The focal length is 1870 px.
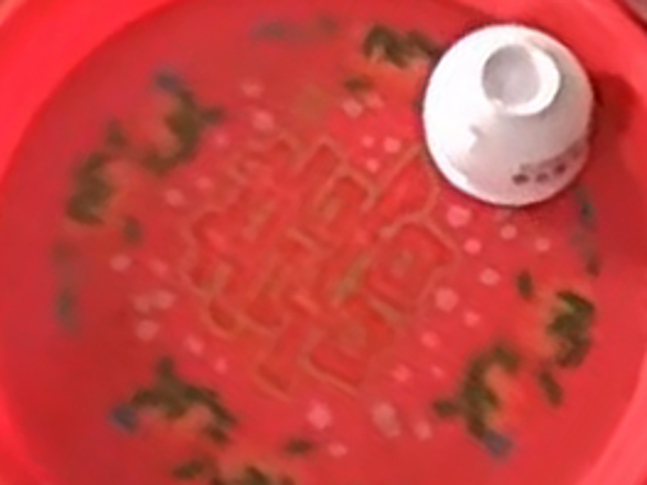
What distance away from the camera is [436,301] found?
602 mm

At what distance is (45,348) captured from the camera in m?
0.598

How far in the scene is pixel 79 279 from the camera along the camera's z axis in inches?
23.98

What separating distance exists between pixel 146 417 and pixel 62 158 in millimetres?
93

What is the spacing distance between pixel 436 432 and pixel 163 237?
11.0 centimetres

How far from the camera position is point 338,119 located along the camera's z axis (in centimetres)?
63.1

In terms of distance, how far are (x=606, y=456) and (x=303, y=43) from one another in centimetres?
17.7

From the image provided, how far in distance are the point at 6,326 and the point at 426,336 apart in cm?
13.5

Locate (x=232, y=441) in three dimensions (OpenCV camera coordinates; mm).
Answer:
(-29, 63, 588)

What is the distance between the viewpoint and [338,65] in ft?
2.105

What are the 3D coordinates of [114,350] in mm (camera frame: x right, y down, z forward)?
(-67, 35, 602)

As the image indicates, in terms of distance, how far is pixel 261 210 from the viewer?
0.618 m

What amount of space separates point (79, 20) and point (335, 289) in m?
0.125

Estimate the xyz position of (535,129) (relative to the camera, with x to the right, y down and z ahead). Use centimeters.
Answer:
(6.7, -3.6, 59.8)

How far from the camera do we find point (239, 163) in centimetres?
62.3

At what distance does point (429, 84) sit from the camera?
621 mm

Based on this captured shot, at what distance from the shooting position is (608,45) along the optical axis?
2.030ft

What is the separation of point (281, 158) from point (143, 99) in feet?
0.167
